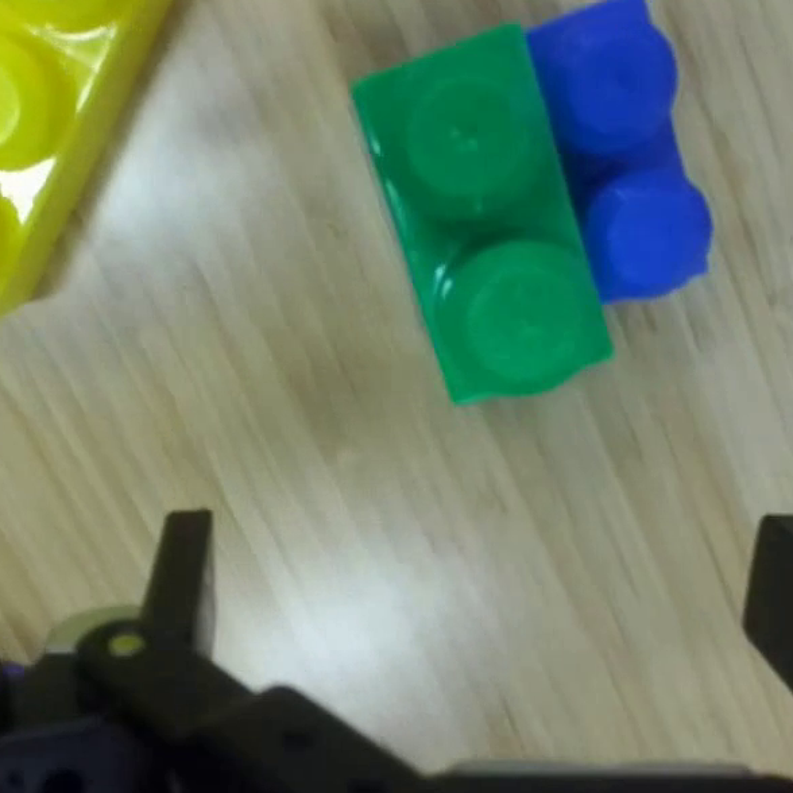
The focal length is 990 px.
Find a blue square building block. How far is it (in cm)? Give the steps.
Pixel: (602, 50)
Opposite edges: (589, 7), (670, 292)
Size in pixels = √((670 - 589)² + (292 - 7)²) = 296 px
Actual size ≈ 5.7 cm
Distance from the camera = focal length · actual size / size in pixels = 990 · 5.7 / 296 = 19.1 cm
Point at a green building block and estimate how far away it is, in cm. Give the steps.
Pixel: (451, 108)
Opposite edges: (435, 53), (538, 391)
Size in pixels = √((538 - 435)² + (391 - 53)²) = 353 px
Actual size ≈ 5.8 cm
Distance from the camera = focal length · actual size / size in pixels = 990 · 5.8 / 353 = 16.3 cm
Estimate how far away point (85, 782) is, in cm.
11.4
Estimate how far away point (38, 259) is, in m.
0.25
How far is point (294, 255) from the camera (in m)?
0.26
